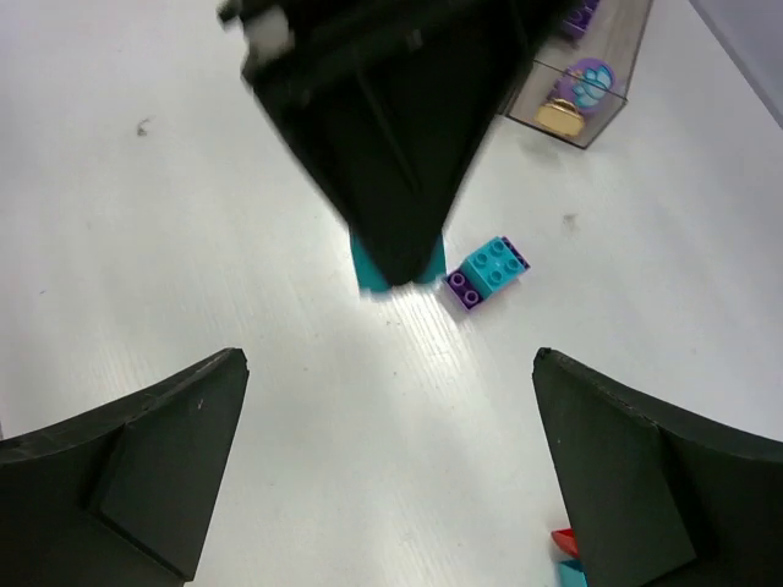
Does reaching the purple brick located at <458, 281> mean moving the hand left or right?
Right.

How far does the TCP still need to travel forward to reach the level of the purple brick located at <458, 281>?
15.6 centimeters.

